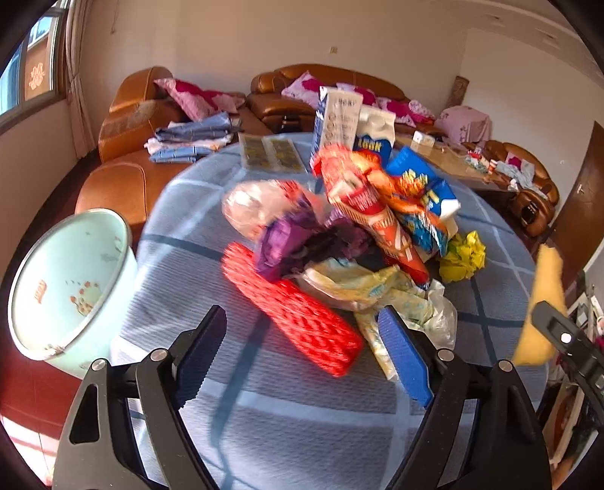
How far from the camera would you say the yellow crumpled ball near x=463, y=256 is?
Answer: Around 0.192m
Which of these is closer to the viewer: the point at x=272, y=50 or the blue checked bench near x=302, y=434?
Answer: The blue checked bench near x=302, y=434
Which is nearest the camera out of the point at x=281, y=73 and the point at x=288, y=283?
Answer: The point at x=288, y=283
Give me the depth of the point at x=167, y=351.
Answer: Around 0.068m
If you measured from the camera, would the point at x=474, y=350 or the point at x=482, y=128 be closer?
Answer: The point at x=474, y=350
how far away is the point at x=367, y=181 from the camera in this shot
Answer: Around 0.149m
